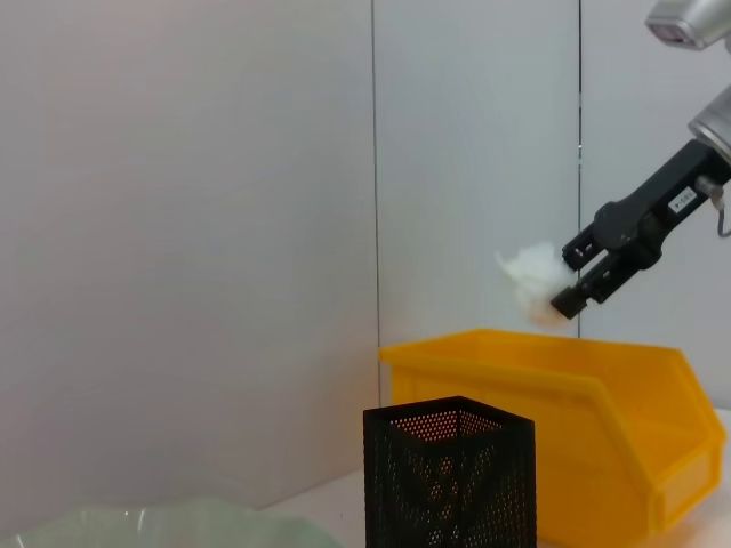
Prompt: From the camera, how far is pixel [57, 72]?
Response: 426 millimeters.

Prompt: Pixel [426, 348]: less than 330 millimeters from camera? Yes or no?
Response: No.

Prompt: Pixel [637, 109] nearer to the lens than pixel [308, 176]? Yes or no?
Response: No.

Prompt: What's the depth of pixel [214, 381] in this frame?
Response: 514 millimeters.

Prompt: Pixel [426, 348] is how far from pixel [454, 383]?
Response: 80 millimeters.

Prompt: 200 millimeters — is pixel [454, 383] closer than that to the camera? Yes or no?
Response: No.

Prompt: How far from the camera would you say pixel [252, 403] is?
Response: 541 millimeters.

